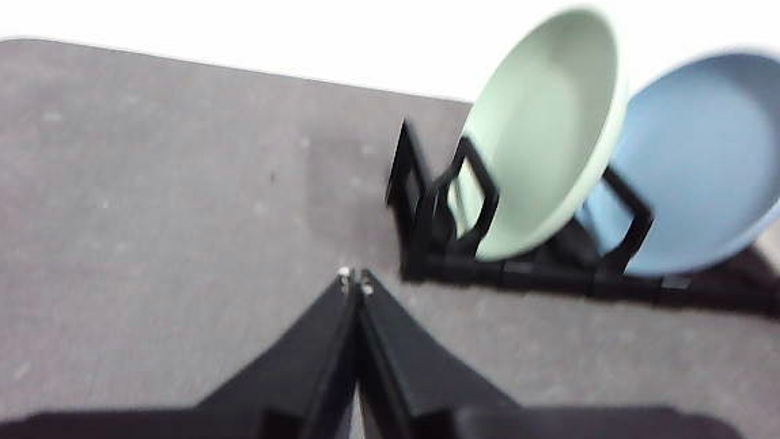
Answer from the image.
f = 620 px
Q1. Which way must you shift to be aligned with the green plate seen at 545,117: left or right? Answer in a sentence.
A1. To bring the tool in line with the green plate, nudge it right.

Q2. From the jaws, how far left or right is the rack seen at 567,265? No need to be exact. Answer in a sentence.
A2. Centering the tool tip on the rack seen at 567,265 calls for a sideways translation of 17 cm right.

Q3. Forward distance along the gripper's axis, fingertips to the green plate? No need to be exact. Answer in a sentence.
A3. The approach depth from the fingertips to the green plate is about 36 cm.

Q4. Please report the distance between the lens and the rack seen at 567,265. No need to be exact. Answer in a sentence.
A4. From the lens, the rack seen at 567,265 is about 48 cm away.

